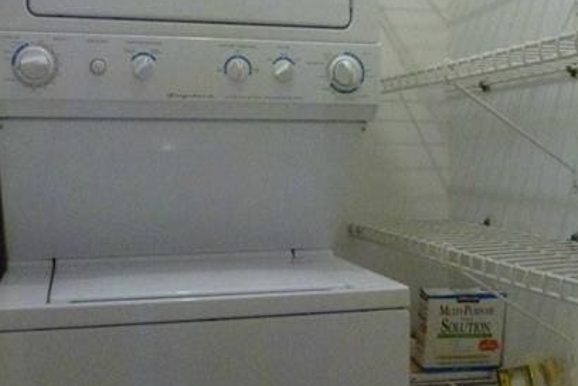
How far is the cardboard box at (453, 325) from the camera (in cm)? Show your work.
Edge pixels: (413, 329), (504, 329)
Real size ≈ 23.7 cm
Size in the image = 504 - 413 = 91 px
Focal length ≈ 700 px
Distance = focal length * real size / size in the image = 700 * 23.7 / 91 = 182.3 cm
